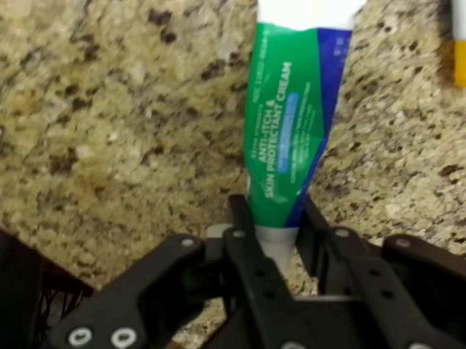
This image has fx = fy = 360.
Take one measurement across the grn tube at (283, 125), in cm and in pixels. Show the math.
Physical size ≈ 3.1 cm
Opposite edges: (245, 115), (327, 137)
Size in pixels = √((327 - 245)² + (137 - 115)²) = 85 px
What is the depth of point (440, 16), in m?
0.195
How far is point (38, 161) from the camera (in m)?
0.244
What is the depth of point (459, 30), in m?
0.182
